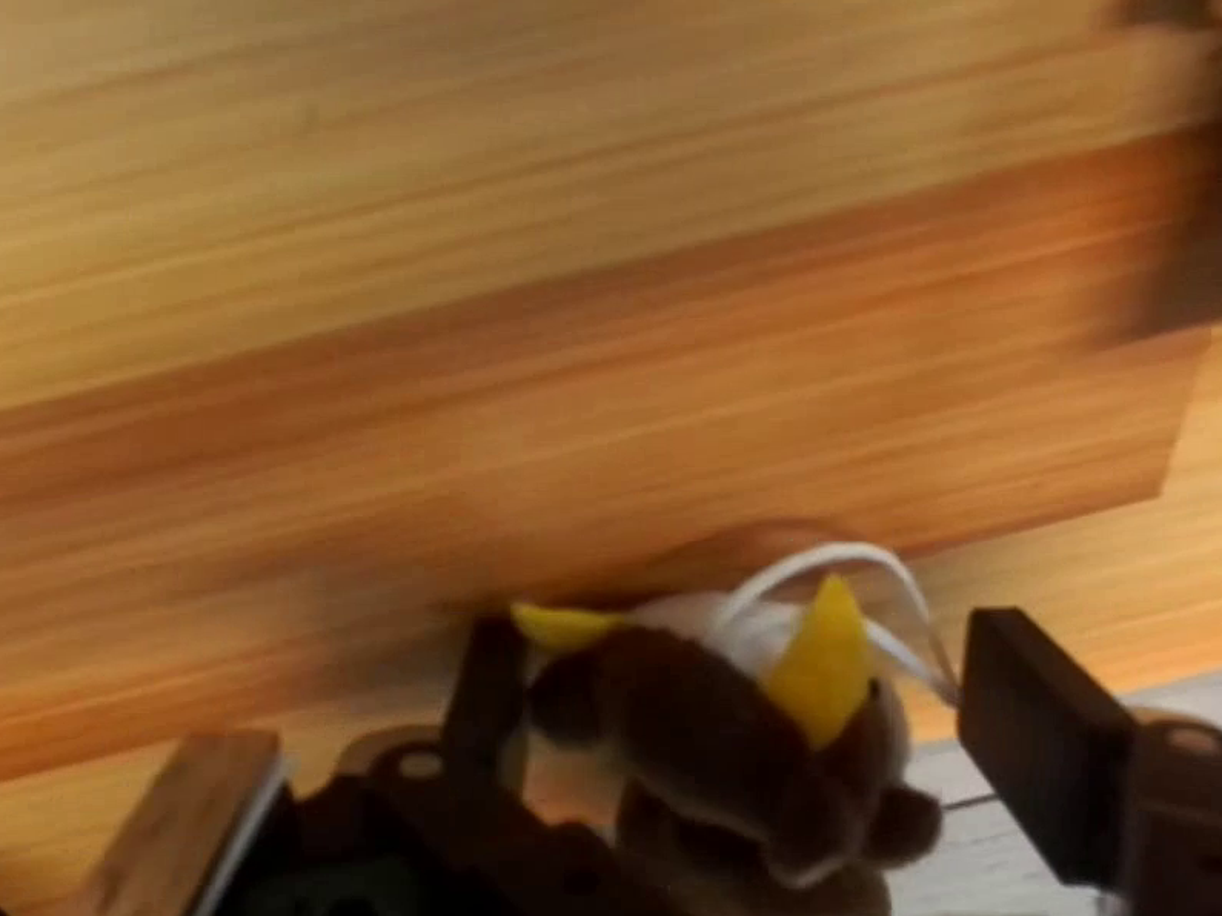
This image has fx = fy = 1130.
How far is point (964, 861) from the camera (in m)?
0.190
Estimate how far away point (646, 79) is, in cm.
11.2
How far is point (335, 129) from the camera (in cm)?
11.0
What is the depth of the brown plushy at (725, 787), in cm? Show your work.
Real size ≈ 2.7 cm
Opposite edges: (701, 880), (754, 683)
Size in pixels = √((754 - 701)² + (880 - 683)²) = 204 px
Distance from the camera = focal length · real size / size in pixels = 1130 · 2.7 / 204 = 15.0 cm
